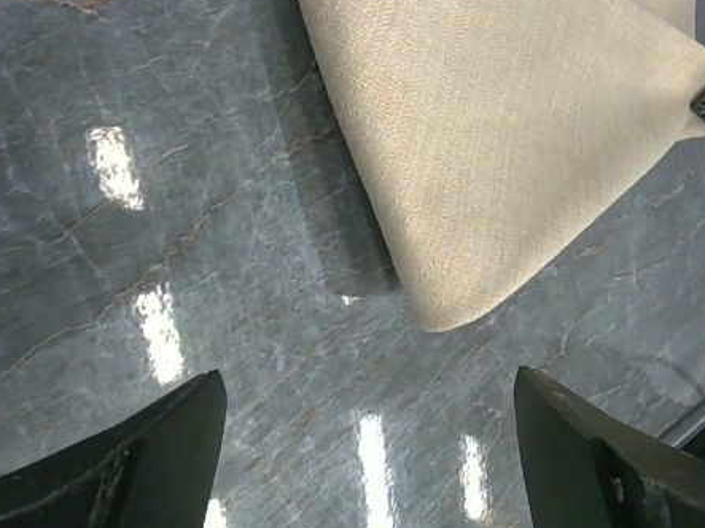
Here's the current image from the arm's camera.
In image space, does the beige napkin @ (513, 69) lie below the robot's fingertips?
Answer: No.
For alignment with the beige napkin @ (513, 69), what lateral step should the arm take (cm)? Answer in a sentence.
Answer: The off-center distance of the beige napkin @ (513, 69) from the gripper centerline is 5.2 centimetres right.
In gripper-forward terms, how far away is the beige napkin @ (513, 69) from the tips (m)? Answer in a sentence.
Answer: Looking down the gripper's axis, the fingertips are behind the beige napkin @ (513, 69) by 0.129 metres.
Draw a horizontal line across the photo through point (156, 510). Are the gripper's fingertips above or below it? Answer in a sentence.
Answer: The gripper's fingertips appear above point (156, 510) in the photo.
